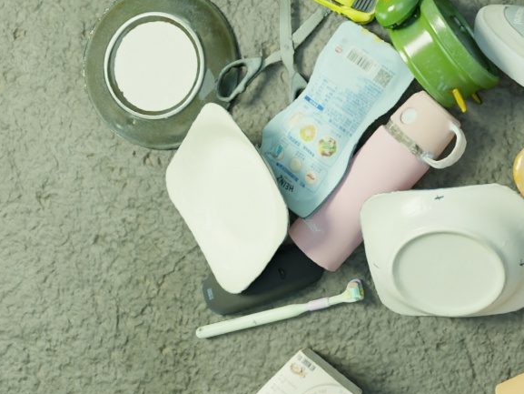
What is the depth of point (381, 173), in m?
0.799
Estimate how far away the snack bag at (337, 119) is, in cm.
83.8
